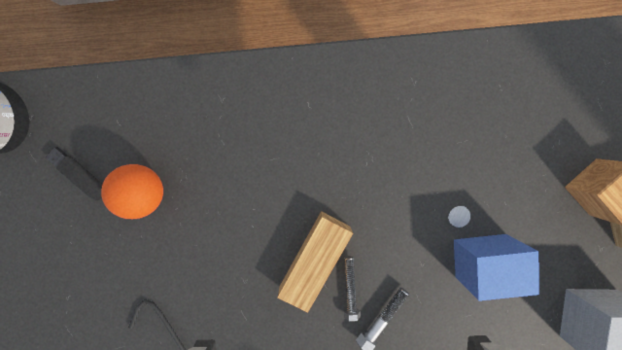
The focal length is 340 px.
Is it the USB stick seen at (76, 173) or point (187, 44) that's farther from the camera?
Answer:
point (187, 44)
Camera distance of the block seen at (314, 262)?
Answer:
~27.7 centimeters
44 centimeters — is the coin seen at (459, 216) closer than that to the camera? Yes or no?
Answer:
yes
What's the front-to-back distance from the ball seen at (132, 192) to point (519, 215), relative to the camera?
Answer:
~4.8 centimeters
